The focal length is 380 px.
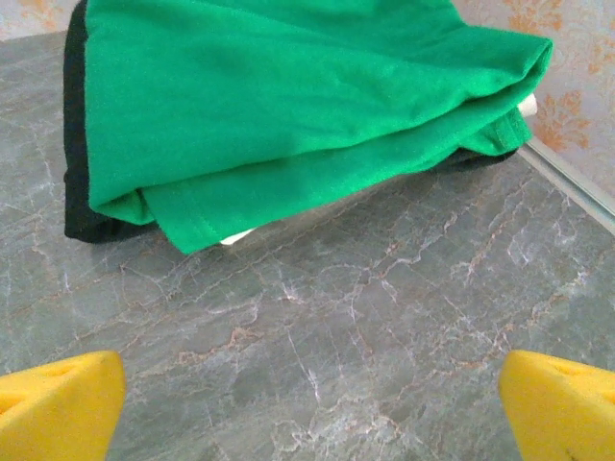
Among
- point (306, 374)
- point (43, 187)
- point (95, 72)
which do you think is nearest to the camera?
point (306, 374)

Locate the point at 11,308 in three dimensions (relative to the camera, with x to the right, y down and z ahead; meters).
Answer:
(-0.134, 0.036, 0.166)

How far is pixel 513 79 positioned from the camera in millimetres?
149

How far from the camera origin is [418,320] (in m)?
0.16

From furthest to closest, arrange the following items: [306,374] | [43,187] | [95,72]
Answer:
[43,187], [95,72], [306,374]

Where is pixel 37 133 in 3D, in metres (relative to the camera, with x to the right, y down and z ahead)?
(-0.180, -0.061, 0.245)

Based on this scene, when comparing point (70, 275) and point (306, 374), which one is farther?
point (70, 275)

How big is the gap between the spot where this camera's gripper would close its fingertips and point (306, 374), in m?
0.06

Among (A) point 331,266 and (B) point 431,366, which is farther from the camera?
(A) point 331,266

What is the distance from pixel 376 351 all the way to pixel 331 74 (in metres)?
0.12

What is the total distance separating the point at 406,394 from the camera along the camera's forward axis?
145 mm

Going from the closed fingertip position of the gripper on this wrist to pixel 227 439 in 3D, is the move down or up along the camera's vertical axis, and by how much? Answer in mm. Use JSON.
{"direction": "down", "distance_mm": 42}

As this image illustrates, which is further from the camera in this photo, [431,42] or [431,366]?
[431,42]

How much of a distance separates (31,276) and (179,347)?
85 mm

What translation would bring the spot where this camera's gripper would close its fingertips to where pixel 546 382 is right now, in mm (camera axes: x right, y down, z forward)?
(48, -3, -17)

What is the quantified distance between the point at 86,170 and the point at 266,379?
0.12 meters

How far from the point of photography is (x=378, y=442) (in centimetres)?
13.5

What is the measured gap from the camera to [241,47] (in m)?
0.17

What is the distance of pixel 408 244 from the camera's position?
19.0 cm

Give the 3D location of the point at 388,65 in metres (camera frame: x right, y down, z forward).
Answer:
(0.032, -0.068, 0.156)

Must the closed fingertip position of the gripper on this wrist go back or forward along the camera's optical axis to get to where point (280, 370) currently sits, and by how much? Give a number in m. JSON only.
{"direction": "forward", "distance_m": 0.057}

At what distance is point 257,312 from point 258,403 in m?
0.04

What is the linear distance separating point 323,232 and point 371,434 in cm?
9.5

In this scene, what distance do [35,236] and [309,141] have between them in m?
0.15

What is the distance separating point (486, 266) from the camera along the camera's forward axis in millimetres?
182

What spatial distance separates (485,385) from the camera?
0.15 meters

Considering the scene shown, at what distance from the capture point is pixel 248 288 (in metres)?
0.17
